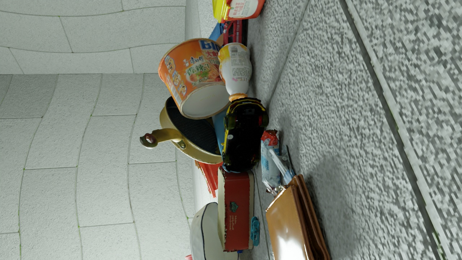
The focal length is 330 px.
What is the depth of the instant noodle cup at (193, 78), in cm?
70.2
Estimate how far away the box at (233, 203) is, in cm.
69.8
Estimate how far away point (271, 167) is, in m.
0.48
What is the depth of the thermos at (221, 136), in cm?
71.8
